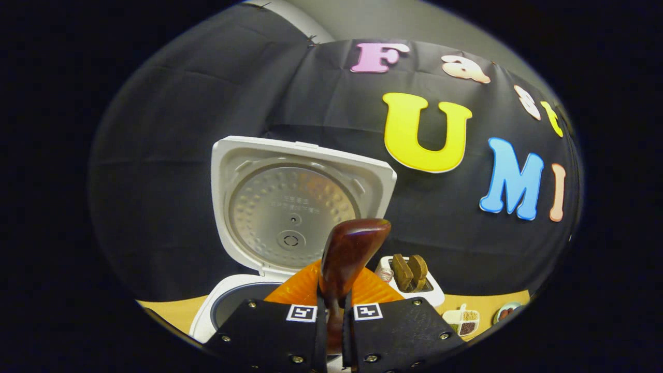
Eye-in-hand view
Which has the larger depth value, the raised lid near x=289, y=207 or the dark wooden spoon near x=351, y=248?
raised lid
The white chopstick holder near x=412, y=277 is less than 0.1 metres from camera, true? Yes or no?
No.
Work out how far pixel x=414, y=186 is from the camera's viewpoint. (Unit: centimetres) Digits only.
49.5
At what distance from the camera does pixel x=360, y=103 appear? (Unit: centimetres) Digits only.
56.5
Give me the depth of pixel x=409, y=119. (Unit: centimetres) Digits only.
48.2
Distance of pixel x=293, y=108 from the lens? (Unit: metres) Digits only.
0.637
